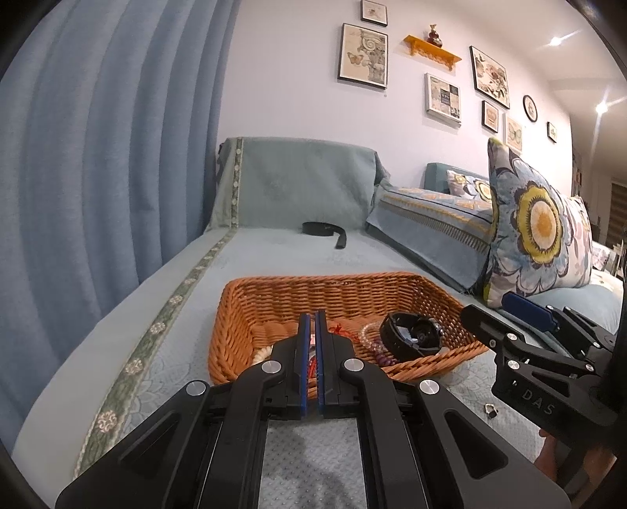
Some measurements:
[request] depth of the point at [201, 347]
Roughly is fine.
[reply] It's roughly 26 cm from the lens.
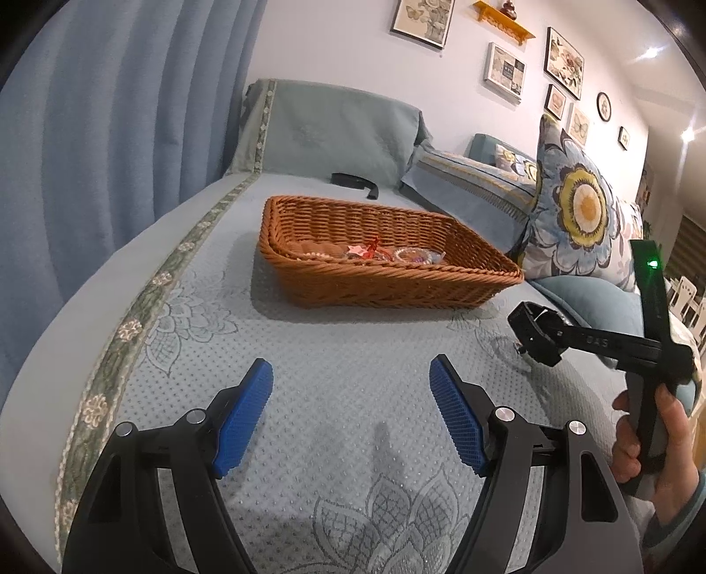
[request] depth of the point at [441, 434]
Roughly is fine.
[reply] It's roughly 16 cm from the lens.
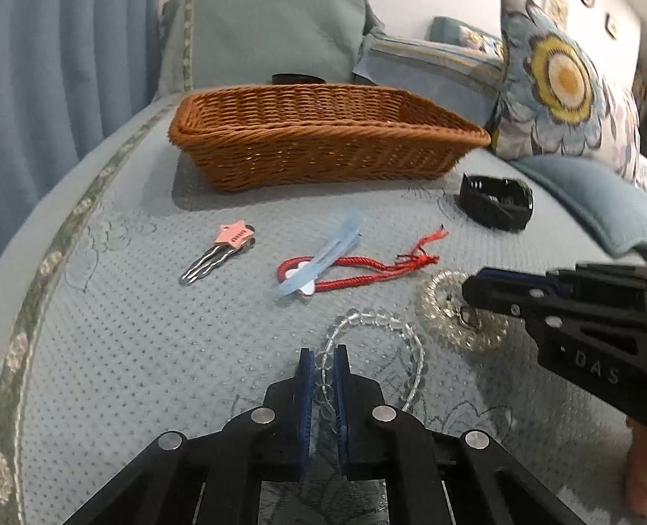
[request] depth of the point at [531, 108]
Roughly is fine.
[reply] It's roughly 39 cm from the lens.
